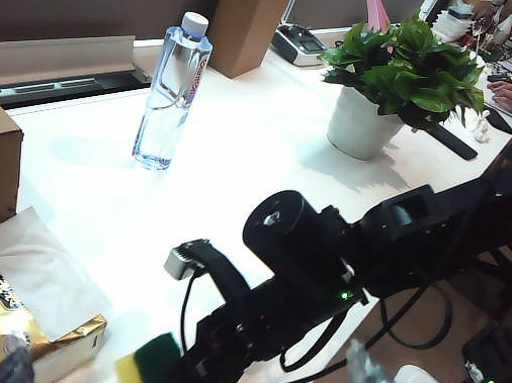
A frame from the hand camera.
Q: If the potted plant @ <389, 80> were pushed sideways toward the image's nearest edge, would it go right or left?
a. right
b. left
A: a. right
Q: The potted plant @ <389, 80> would fall on which page of a book spread, left or right, if the image is printed as-is?
a. right
b. left
A: a. right
Q: Sharing only one half of the picture, left or right, which half would mostly show the bottle @ <171, 91>?
a. right
b. left
A: b. left
Q: If the bottle @ <171, 91> were dragged vertically to the bottom of the photo, would the bottom-left quarter contain it?
a. no
b. yes
A: b. yes
